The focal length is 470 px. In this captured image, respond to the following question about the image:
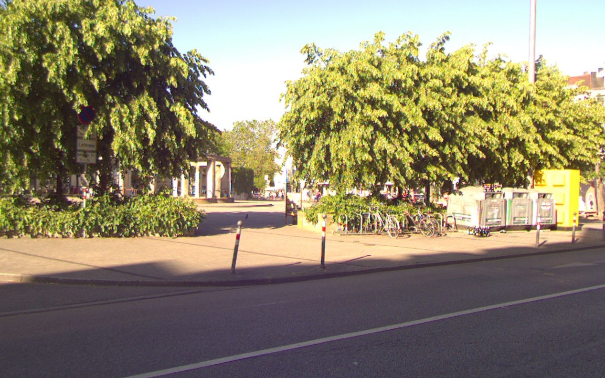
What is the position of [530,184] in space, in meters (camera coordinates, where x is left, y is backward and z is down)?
(-9.12, -19.89, -0.16)

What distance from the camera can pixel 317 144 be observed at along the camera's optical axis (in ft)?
53.9

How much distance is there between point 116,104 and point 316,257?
6.72 metres

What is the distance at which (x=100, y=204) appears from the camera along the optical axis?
13.1 metres

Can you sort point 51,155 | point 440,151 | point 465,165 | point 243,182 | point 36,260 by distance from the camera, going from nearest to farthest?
point 36,260 → point 51,155 → point 440,151 → point 465,165 → point 243,182

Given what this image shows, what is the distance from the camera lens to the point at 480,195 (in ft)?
57.5

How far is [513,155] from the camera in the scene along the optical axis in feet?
63.8

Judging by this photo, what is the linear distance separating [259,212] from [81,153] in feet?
38.8

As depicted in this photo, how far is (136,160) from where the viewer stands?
13277mm

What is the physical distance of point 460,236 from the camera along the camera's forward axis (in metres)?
15.4

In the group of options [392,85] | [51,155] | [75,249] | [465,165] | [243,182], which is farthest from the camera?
[243,182]

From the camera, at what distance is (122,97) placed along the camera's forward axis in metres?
13.0

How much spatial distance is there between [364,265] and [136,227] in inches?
283

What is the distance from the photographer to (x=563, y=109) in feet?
70.2

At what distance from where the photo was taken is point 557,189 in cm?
2064

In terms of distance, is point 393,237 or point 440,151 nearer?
point 393,237

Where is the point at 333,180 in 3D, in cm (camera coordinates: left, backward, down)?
(-105, -1676, -31)

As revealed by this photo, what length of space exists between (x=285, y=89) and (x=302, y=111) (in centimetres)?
181

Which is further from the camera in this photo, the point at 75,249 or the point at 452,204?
the point at 452,204

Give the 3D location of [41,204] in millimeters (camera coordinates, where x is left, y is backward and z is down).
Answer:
(7552, -12997, 444)

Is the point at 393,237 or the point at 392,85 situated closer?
the point at 393,237

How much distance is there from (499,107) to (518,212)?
13.1 feet

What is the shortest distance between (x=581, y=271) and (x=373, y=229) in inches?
291
